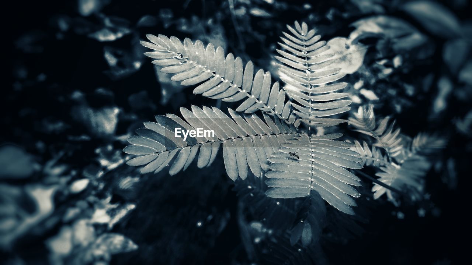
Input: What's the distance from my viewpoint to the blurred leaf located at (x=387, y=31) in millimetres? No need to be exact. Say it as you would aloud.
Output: ninety-three millimetres
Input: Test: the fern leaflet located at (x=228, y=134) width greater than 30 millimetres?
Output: no
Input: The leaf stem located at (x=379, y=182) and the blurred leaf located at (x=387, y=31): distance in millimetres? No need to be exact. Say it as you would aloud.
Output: fifty-four millimetres
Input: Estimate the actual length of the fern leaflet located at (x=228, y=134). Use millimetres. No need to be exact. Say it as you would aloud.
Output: fifty-five millimetres
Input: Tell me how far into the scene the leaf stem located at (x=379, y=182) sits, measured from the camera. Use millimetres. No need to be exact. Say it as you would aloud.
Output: ninety-eight millimetres
